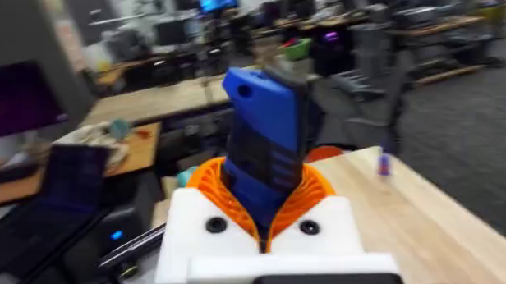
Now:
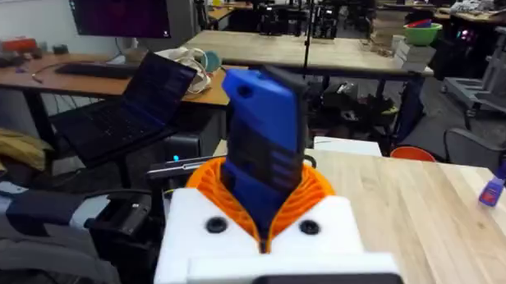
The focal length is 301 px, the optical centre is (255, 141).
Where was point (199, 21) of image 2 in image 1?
[91, 92]
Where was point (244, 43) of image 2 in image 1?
[146, 100]
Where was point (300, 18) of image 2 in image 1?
[191, 60]
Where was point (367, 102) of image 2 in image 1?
hidden
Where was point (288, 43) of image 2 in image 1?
[188, 88]
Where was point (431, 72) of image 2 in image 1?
[316, 77]
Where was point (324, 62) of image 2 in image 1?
[227, 96]
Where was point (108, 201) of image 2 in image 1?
out of view
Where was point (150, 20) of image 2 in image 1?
[40, 108]
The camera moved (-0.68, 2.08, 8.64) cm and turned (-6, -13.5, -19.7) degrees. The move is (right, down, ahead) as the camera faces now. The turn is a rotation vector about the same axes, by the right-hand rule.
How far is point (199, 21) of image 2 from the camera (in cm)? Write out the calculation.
Same point in image 1: (91, 92)
Lens distortion: small
Without the rotation = (91, 92) rotated by (6, 13.5, 19.7) degrees = (198, 27)
Parallax in y = 27 − 21 = 6 px, too small to triangulate
Estimated depth ≈ 314.4 cm
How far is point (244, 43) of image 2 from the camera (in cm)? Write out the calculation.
Same point in image 1: (146, 100)
Lens distortion: small
Without the rotation = (146, 100) rotated by (6, 13.5, 19.7) degrees = (243, 49)
Parallax in y = 49 − 43 = 6 px, too small to triangulate
Estimated depth ≈ 249.6 cm
